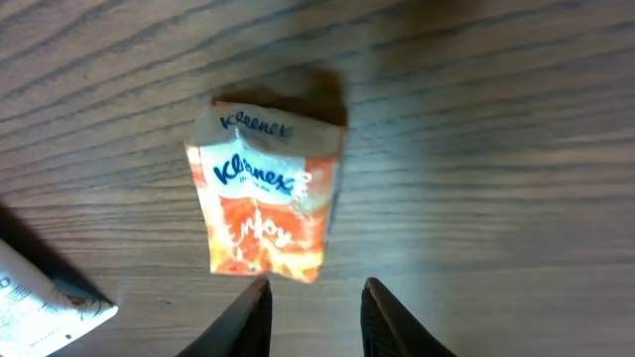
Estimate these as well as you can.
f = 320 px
Compare the depth of the point at x=135, y=218 and the point at x=384, y=18; which is closer to the camera? Tell me briefly. It looks like the point at x=384, y=18 is nearer.
Say which is more distant from the camera: the point at x=454, y=249 or the point at x=600, y=193. Tell me briefly. The point at x=454, y=249.
Estimate depth: the point at x=161, y=199. Report lengths in inches. Tell me briefly. I'd say 6.6 inches.
